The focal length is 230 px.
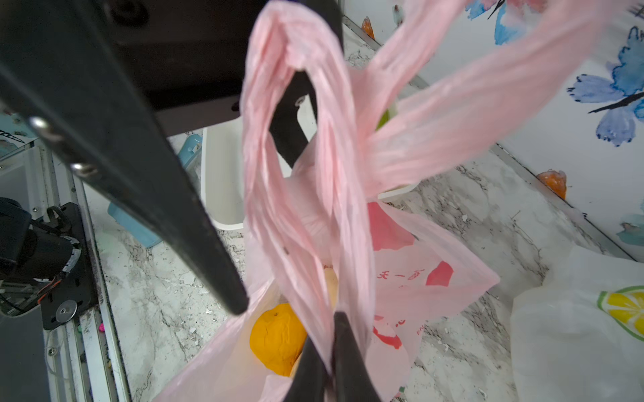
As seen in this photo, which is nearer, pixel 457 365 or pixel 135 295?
pixel 457 365

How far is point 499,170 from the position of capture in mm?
428

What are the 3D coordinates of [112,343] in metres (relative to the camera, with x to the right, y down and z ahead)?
(-0.316, 0.200, 0.335)

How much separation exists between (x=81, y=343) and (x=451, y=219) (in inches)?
24.26

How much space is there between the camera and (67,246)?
0.369 m

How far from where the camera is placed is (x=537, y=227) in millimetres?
382

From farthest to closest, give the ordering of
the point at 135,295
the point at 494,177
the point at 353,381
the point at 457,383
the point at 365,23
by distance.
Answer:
the point at 365,23 > the point at 494,177 > the point at 135,295 > the point at 457,383 > the point at 353,381

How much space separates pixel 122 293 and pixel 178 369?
15.3 cm

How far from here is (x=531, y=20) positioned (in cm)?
33.9

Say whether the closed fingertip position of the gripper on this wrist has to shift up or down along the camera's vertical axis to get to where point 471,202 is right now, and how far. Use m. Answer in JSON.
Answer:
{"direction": "up", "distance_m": 0.046}

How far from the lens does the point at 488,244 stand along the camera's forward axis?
374 mm

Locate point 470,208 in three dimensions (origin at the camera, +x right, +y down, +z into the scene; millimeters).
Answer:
(260, 15, 400)

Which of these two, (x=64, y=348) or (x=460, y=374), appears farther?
(x=64, y=348)

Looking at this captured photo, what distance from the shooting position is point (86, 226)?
0.409 m

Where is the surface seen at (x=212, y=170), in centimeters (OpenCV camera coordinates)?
(-18.8, -4.6, 38.2)

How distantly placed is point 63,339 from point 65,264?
0.105 m

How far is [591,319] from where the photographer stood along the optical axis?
0.885ft

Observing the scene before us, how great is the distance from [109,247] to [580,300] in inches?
27.48

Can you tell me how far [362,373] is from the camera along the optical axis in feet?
0.208

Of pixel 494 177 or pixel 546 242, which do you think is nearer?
pixel 546 242

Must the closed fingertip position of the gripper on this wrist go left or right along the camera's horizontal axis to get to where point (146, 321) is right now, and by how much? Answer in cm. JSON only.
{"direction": "left", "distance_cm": 27.4}

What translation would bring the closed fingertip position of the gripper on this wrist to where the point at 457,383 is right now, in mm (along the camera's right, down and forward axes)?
(180, 181, 209)

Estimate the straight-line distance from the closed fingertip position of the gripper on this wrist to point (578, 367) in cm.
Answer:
35.8

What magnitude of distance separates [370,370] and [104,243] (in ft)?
1.585

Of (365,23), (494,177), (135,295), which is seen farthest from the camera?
(365,23)

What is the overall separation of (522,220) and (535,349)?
19.1 centimetres

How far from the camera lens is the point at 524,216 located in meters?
0.391
